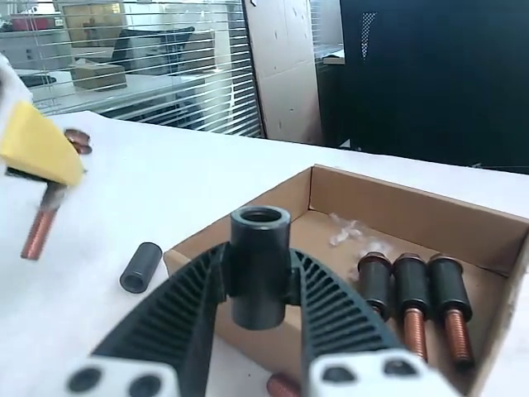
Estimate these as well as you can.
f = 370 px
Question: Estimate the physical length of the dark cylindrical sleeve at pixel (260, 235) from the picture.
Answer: Probably 4cm.

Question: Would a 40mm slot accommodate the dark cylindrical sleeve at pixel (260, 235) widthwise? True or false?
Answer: True

